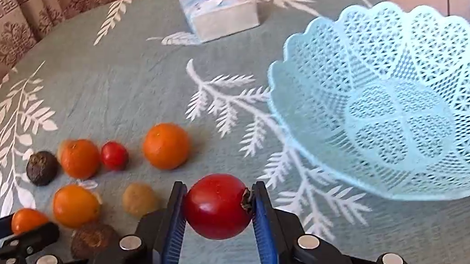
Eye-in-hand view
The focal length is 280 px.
Which is the shorter object by length in real life, the smaller tomato seen at [115, 156] or the orange seen at [165, 148]?

smaller tomato

Quick one: in the image, is the smaller tomato seen at [115, 156] down or up from the light blue lattice basket seen at [407, 107]?

down

Direction check: does moving the smaller tomato seen at [115, 156] to the light blue lattice basket seen at [407, 107] mean going left or right in the image?

right

Left or right: which way does the light blue lattice basket seen at [407, 107] travel to reach the orange seen at [165, 148] in this shot?

left

Determine whether the light blue lattice basket seen at [407, 107] is down or up from the orange seen at [165, 148] in the image.

up

